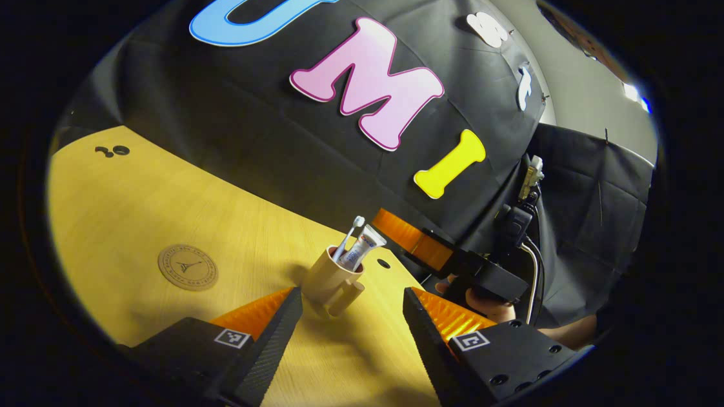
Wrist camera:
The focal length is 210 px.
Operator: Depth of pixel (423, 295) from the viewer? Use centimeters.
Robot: ~12.7 centimeters
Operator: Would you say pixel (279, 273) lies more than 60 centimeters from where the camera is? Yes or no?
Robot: no
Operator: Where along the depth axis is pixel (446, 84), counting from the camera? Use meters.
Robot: ~0.500 meters
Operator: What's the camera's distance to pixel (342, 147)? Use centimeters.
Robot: ~52.4 centimeters
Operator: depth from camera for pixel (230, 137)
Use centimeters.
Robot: ~40.6 centimeters
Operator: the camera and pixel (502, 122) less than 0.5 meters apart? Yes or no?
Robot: no
